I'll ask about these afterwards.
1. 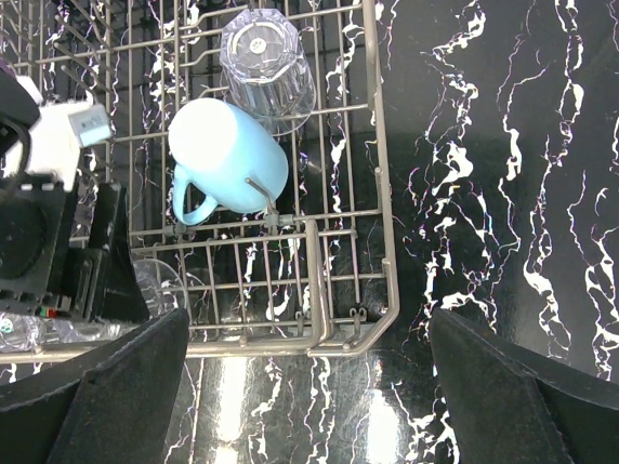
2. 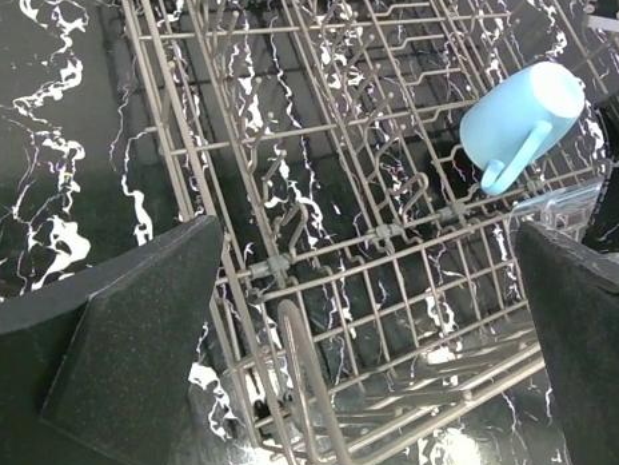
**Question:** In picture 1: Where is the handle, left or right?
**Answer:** left

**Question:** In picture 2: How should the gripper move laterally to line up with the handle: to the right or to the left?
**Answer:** right

